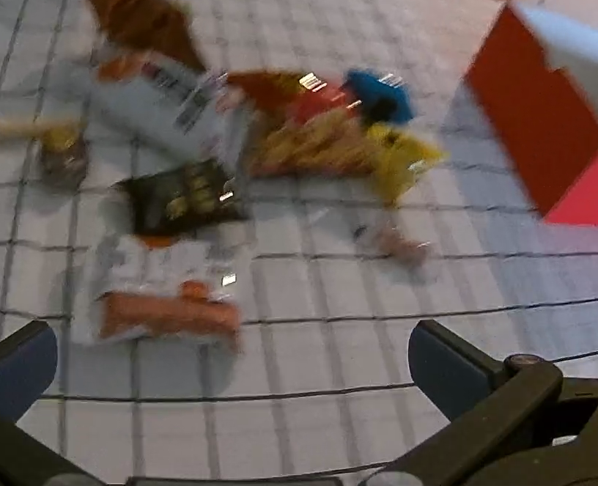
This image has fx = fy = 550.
Query: What's the distance to the grey-white bag at <160, 95> from the camera position in cm? Round it. Tell me briefly.
Result: 37 cm or so.
Query: How far is the black packet from where the picture was taken in cm? Round it. Tell me briefly.
Result: 33 cm.
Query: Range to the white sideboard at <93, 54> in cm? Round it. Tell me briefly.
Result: I can't see the white sideboard here.
Query: I'd like to know the distance between the orange-and-white packet at <167, 300> and pixel <160, 168>. Report lengths in cm. Round it. Tell me briefly.
Result: About 13 cm apart.
Query: how far apart pixel <192, 206> and pixel <243, 364>
Report lengths in cm. Round it. Tell me briefly.
Result: Roughly 10 cm.
